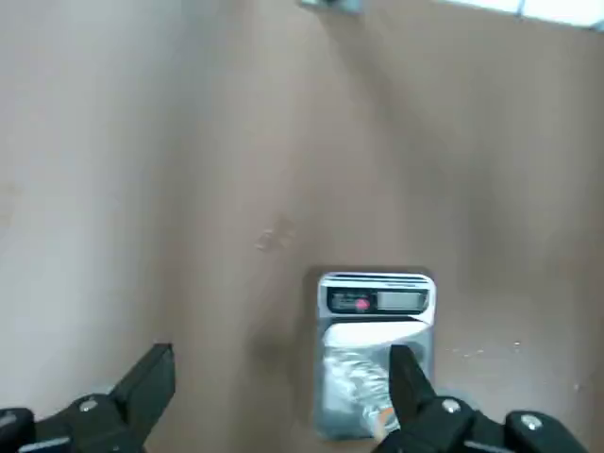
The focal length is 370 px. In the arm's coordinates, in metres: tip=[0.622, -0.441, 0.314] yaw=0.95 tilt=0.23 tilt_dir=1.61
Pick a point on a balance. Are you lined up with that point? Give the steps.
Balance: pixel (376, 320)
Where the gripper would land: (256, 277)
Error right in the picture ≈ 0.149 m
Error up in the picture ≈ -0.056 m
Picture right, in the arm's axes = (cos(yaw), sin(yaw)) = (cos(0.95), sin(0.95)) = (0.582, 0.813)
Picture up, in the arm's axes = (-sin(yaw), cos(yaw)) = (-0.813, 0.582)
Move = error right · picture right + error up · picture up = 0.149 · (0.582, 0.813) + (-0.056) · (-0.813, 0.582) = (0.132, 0.089) m
Goal = tip + move = (0.622, -0.441) + (0.132, 0.089) = (0.754, -0.352) m
Distance to move = √(0.132² + 0.089²) = 0.159 m
Lined up (within 0.02 m)? 0.159 ≥ 0.02, so no
